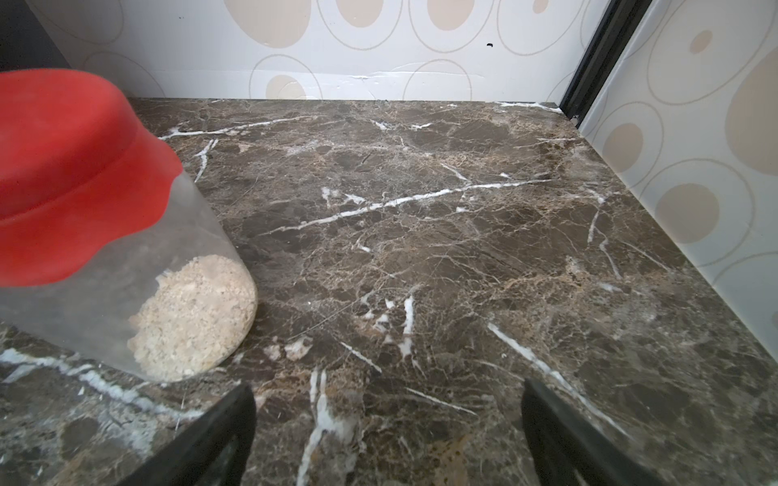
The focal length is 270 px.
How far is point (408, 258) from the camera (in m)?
0.21
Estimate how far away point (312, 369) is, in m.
0.16
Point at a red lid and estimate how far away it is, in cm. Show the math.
Position in the image: (87, 173)
Edges: (91, 74), (91, 257)
Apparent span = 257 - 74 = 183 px
Physical span: about 5.4 cm
Depth = focal length * physical span / apparent span = 270 * 5.4 / 183 = 8.0 cm
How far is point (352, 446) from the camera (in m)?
0.14
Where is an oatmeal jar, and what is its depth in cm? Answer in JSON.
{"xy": [125, 279], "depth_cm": 9.2}
